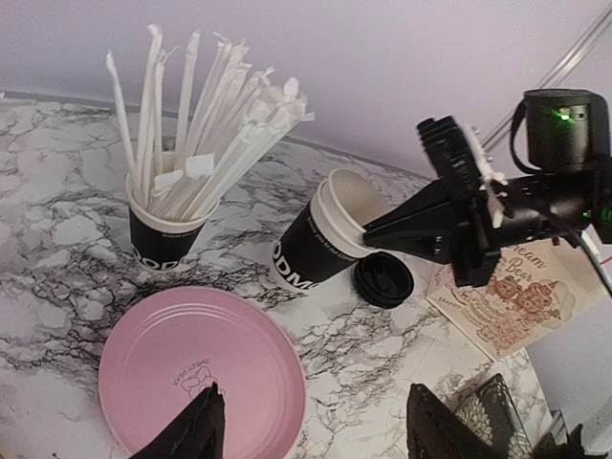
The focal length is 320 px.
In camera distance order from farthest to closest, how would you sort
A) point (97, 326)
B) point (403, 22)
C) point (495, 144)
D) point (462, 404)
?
point (495, 144), point (403, 22), point (462, 404), point (97, 326)

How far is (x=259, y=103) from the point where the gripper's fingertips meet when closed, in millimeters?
182

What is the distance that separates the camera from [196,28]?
0.40 m

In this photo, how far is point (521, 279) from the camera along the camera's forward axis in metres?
0.43

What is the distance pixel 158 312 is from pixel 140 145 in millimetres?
156

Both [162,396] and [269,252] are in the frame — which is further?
[269,252]

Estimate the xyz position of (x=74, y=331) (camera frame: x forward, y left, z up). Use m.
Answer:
(0.241, 0.226, -0.091)

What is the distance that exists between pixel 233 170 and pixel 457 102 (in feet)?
2.13

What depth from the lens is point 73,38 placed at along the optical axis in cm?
33.4

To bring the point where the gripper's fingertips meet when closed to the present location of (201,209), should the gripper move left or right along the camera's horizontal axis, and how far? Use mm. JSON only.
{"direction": "left", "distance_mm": 94}

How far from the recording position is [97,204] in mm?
328

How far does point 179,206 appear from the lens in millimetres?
258

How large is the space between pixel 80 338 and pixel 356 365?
31.5 centimetres

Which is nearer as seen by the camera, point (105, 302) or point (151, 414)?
point (151, 414)

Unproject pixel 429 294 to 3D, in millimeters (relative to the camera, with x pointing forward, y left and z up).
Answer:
(528, -204, -100)

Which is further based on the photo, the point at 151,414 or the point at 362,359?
the point at 362,359

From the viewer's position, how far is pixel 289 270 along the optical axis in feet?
1.09

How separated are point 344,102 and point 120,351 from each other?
56.6 centimetres

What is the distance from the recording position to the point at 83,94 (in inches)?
16.36

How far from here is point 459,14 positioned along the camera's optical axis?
0.47 m

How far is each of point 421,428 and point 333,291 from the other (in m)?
0.36

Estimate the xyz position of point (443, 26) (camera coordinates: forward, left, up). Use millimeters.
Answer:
(490, -249, 398)

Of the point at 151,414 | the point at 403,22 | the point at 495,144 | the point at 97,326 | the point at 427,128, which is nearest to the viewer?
the point at 427,128

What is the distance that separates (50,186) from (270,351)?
33.2 cm

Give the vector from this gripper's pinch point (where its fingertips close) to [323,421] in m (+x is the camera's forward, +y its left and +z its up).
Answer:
(0.223, -0.012, -0.151)

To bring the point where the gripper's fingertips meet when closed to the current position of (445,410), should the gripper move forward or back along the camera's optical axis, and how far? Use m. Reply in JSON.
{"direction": "back", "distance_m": 0.020}

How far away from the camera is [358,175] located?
0.32 metres
